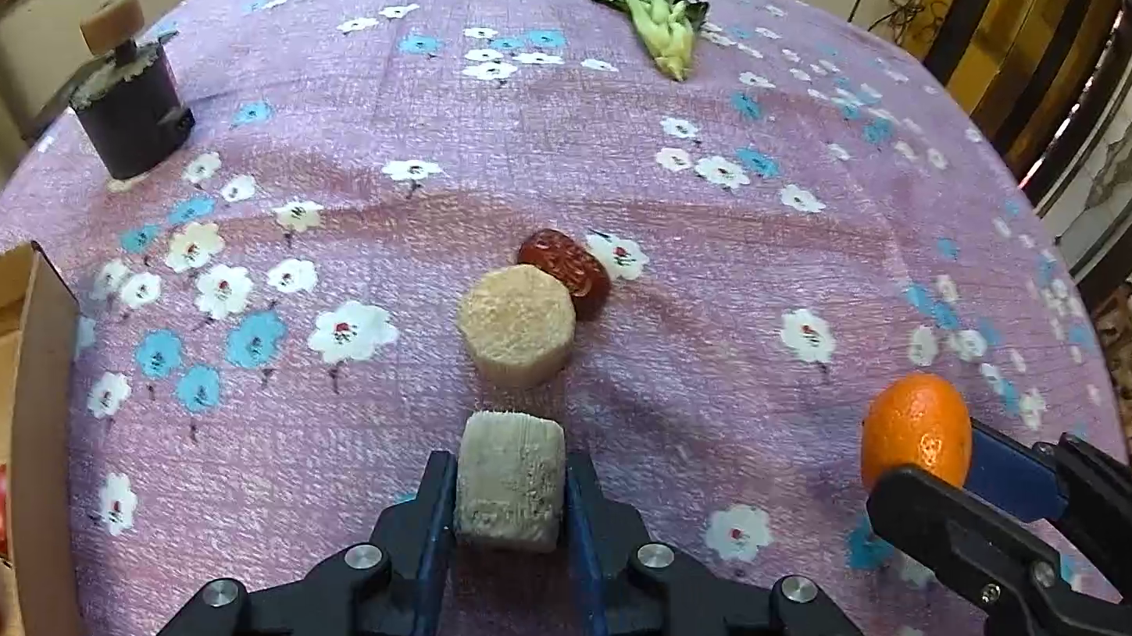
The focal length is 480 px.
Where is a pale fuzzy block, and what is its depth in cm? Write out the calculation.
Pixel: (512, 458)
Edges: (457, 476), (563, 485)
Size in the image = sqrt((563 - 457)**2 + (485 - 476)**2) = 106 px
Actual size ~ 2.4 cm
Distance from the camera = focal length * actual size / size in the image = 480 * 2.4 / 106 = 10.9 cm
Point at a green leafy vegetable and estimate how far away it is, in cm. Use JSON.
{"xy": [668, 22], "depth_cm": 24.5}
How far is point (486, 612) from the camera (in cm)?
10.9
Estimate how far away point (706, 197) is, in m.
0.186
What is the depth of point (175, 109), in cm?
18.0
